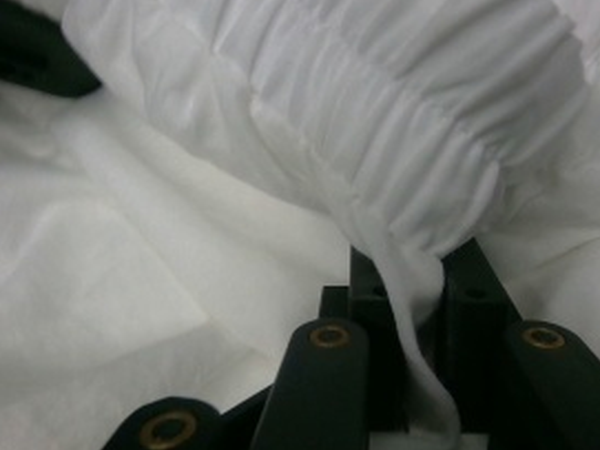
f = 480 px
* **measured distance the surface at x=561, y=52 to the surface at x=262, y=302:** 85 millimeters
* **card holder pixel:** No card holder visible
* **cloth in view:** Yes
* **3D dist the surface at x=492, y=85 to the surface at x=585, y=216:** 53 millimeters
